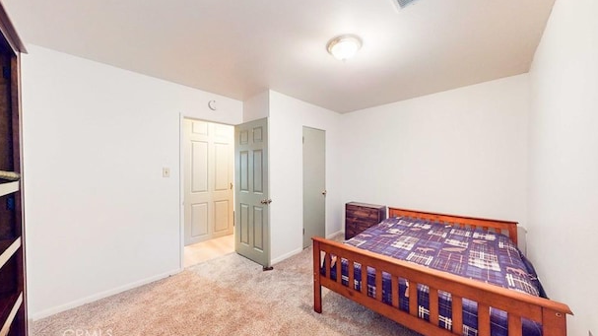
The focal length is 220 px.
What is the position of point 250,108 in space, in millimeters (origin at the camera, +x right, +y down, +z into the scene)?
(-692, -854, 3204)

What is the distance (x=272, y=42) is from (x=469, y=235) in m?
2.84

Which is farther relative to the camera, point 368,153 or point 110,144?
point 368,153

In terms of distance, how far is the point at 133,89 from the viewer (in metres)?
2.38

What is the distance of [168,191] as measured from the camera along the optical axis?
2.64 m

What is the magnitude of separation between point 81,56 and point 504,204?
15.4 feet

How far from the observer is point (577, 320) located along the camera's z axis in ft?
3.72

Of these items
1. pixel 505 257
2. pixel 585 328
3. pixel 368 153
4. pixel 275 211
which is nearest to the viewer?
pixel 585 328

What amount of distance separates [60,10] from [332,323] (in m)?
2.93

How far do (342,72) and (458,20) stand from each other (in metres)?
1.08

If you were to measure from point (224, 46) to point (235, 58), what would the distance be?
8.3 inches

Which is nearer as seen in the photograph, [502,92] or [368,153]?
[502,92]

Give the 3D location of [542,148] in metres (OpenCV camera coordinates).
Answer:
(2.03, -0.16, 1.81)

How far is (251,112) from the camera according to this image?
318 cm

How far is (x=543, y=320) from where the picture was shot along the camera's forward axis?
1.02m

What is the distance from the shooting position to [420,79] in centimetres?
256

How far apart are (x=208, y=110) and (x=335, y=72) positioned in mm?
1731

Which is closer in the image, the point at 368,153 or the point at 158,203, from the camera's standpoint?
the point at 158,203

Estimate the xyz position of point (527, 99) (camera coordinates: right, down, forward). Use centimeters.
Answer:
(253, -76, 240)

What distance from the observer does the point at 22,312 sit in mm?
1054

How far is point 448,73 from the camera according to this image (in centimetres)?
240

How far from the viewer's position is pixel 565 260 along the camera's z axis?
1269 mm

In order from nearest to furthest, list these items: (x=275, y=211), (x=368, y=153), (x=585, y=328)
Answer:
(x=585, y=328) → (x=275, y=211) → (x=368, y=153)
